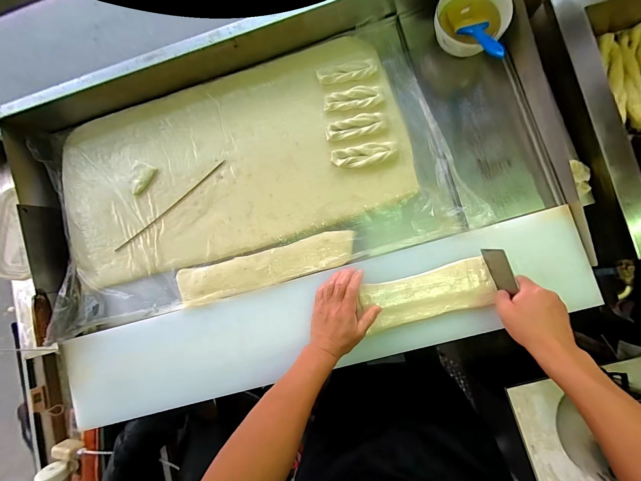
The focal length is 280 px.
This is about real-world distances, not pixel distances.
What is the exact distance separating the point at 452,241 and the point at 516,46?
1.222 feet

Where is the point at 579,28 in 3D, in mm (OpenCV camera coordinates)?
(497, -407, 534)

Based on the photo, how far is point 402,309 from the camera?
0.512 metres

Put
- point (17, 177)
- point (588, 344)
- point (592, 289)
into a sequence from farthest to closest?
point (588, 344), point (17, 177), point (592, 289)

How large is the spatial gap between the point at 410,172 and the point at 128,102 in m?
0.631

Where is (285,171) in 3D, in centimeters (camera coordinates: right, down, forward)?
(-6.9, -13.9, 55.9)

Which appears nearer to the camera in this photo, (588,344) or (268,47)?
(268,47)

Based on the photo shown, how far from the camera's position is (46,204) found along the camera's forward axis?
62.9 centimetres

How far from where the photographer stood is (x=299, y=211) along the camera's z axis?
55.2 cm

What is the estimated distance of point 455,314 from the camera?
514mm

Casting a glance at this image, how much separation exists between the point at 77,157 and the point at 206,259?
1.289ft

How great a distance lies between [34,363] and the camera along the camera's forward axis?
2.724 ft

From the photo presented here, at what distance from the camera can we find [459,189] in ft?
1.725

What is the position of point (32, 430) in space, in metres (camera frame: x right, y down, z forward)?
(-0.856, 0.564, 0.826)

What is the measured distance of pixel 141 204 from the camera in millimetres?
603

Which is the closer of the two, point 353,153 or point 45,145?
point 353,153

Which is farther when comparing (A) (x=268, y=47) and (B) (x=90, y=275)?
(B) (x=90, y=275)

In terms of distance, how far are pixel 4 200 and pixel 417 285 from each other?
3.524 ft

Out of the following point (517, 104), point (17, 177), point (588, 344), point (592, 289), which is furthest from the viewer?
point (588, 344)

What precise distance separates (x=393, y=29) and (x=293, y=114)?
263mm

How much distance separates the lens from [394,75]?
1.834ft

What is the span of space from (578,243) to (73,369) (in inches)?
41.54

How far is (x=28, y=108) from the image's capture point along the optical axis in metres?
0.580
